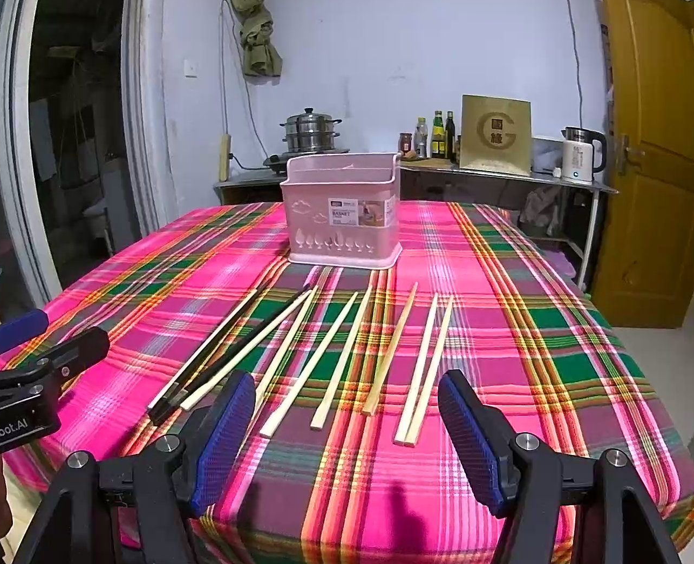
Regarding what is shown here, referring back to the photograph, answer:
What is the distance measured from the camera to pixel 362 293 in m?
0.36

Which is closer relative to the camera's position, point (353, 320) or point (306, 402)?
point (306, 402)

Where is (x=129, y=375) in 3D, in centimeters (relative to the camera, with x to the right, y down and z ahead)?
(-19.4, 8.2, 24.1)

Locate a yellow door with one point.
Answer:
(654, 145)

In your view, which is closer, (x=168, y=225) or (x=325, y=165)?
(x=325, y=165)

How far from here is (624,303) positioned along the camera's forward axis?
1259 mm

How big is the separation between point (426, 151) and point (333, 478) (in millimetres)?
1679

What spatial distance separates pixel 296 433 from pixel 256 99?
1955 millimetres

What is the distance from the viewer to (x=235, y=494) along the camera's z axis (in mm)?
153

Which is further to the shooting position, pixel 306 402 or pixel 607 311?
pixel 607 311

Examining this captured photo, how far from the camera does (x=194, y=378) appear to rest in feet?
0.78

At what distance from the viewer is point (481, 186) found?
1.54 metres

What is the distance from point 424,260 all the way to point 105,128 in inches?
119.84

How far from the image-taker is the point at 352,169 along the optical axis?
0.42 metres

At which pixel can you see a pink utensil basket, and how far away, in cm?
[344,212], 40.1 cm

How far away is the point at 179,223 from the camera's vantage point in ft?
2.35

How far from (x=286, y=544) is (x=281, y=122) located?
1.96 m

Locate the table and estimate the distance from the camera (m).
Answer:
[535,415], 0.188 m

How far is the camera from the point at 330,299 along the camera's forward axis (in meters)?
0.35

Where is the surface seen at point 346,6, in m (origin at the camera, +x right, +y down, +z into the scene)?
(-0.001, -1.512, 1.352)
